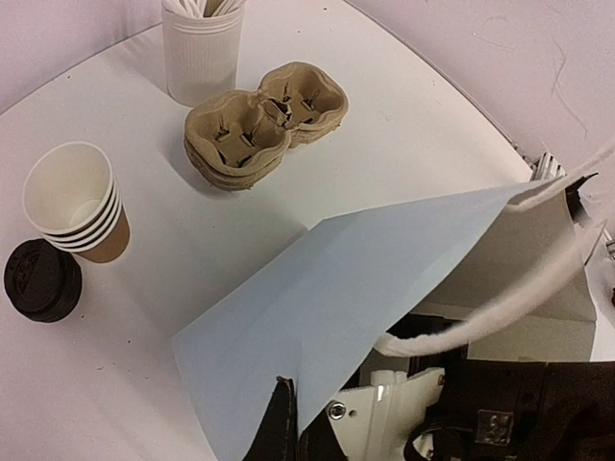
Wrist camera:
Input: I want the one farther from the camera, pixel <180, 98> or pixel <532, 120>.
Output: It would be pixel <532, 120>.
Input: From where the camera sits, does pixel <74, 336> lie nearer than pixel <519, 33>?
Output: yes
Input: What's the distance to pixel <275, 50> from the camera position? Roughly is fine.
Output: The depth is 20 inches.
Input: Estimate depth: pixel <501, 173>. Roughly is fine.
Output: 21 inches, roughly.
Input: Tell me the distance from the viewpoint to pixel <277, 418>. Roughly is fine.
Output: Maybe 3 inches.
